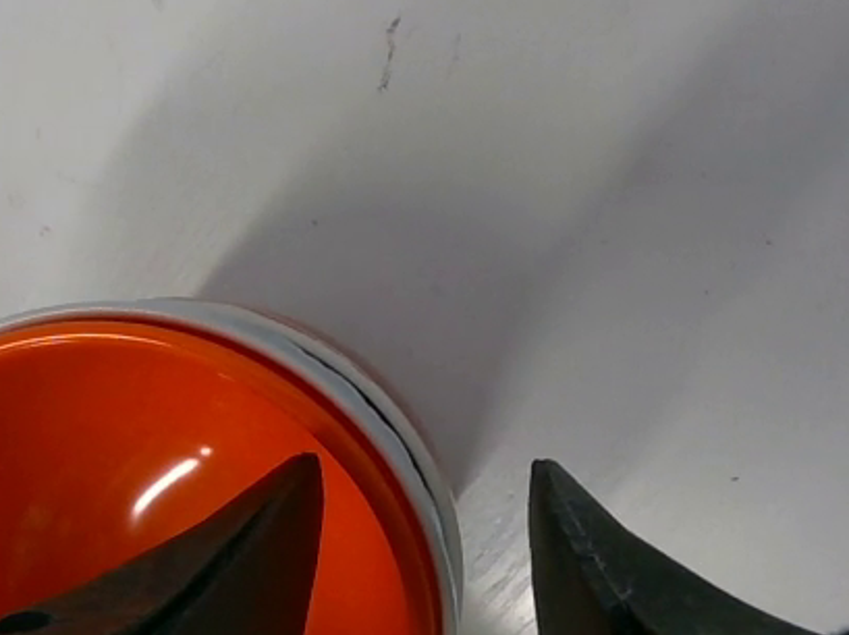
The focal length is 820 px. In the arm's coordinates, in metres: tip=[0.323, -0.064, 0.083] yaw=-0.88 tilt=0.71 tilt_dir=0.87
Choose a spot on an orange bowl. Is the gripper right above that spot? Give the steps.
Orange bowl: at (63, 445)
Spot straight below the gripper: (421, 478)
Offset right in the picture ~ -0.080 m
Offset up in the picture ~ 0.000 m
Picture right, in the arm's axes = (cos(yaw), sin(yaw)) = (cos(-0.88), sin(-0.88)) = (0.637, -0.771)
Picture up, in the arm's axes = (-sin(yaw), cos(yaw)) = (0.771, 0.637)
Move = offset right * picture right + offset up * picture up = -0.080 * (0.637, -0.771) + 0.000 * (0.771, 0.637) = (-0.051, 0.062) m
New position = tip + move = (0.323, -0.064) + (-0.051, 0.062) = (0.272, -0.002) m
Distance to move = sqrt((-0.051)**2 + 0.062**2) = 0.080 m
Lined up (within 0.02 m)? 0.080 >= 0.02, so no
